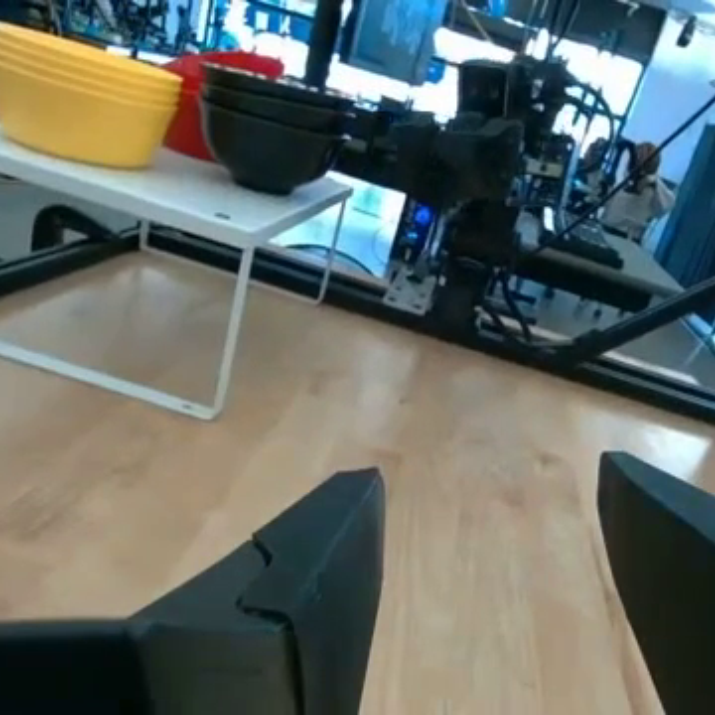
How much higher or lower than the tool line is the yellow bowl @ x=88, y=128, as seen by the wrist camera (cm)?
5.8 centimetres up
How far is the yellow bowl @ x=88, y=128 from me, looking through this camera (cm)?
39.6 centimetres
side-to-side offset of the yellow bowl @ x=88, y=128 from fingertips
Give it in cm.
22.1 centimetres left
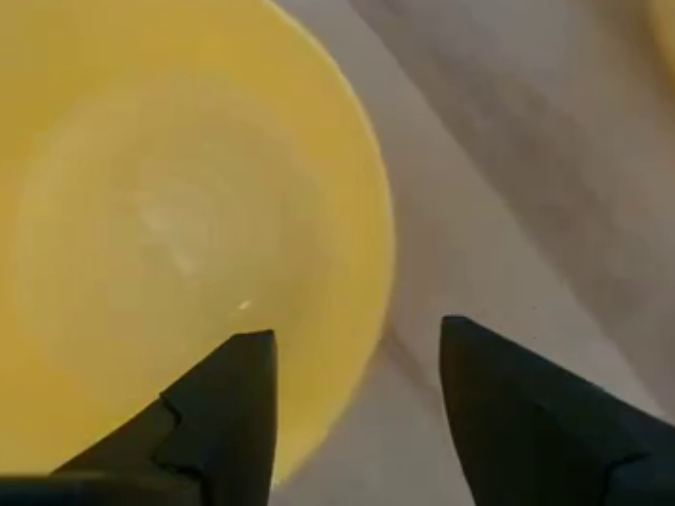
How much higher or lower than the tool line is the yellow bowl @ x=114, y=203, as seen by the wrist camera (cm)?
0.5 centimetres up
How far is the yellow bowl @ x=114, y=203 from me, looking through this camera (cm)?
16.8 centimetres
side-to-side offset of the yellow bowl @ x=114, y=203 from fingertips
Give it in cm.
6.0 centimetres left
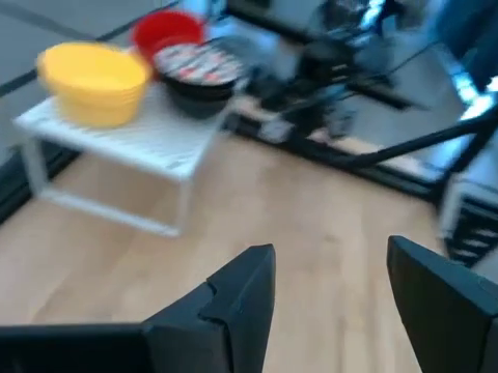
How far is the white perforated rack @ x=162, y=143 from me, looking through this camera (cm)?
45.9 centimetres
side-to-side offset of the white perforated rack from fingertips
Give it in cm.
19.6 centimetres left
